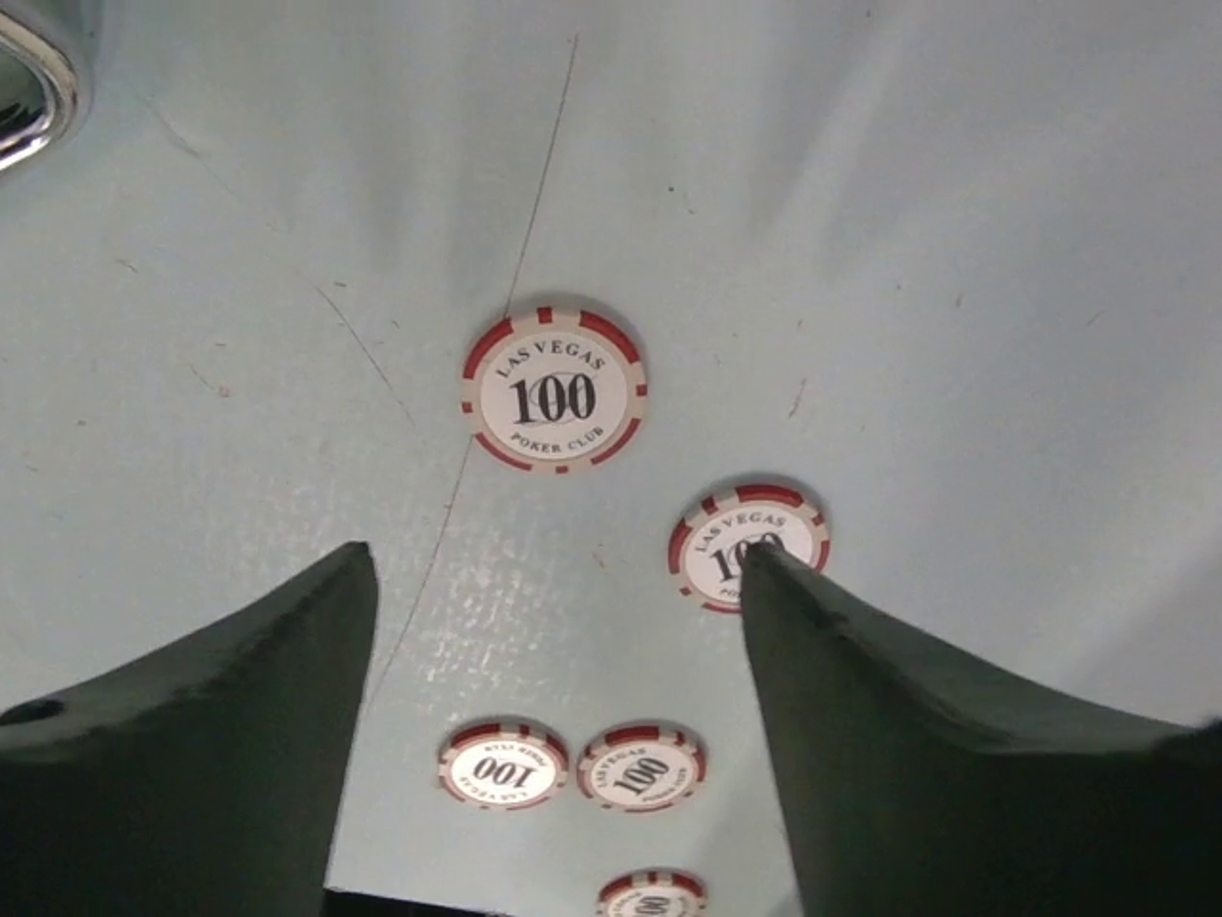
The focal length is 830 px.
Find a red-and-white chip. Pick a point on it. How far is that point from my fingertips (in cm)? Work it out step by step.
Where the fingertips would meet: at (554, 558), depth: about 14.9 cm
Red-and-white chip: at (554, 381), depth: about 17.8 cm
Forward = object depth - fingertip depth = 17.8 - 14.9 = 2.9 cm
Right of the fingertips: about 0.0 cm
Down from the fingertips: about -3.5 cm
Straight-line distance = sqrt(forward^2 + right^2 + down^2) = sqrt(2.9^2 + 0.0^2 + (-3.5)^2) = 4.5 cm
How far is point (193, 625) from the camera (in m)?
0.216
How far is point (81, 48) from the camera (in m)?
0.138
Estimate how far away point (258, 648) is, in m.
0.095
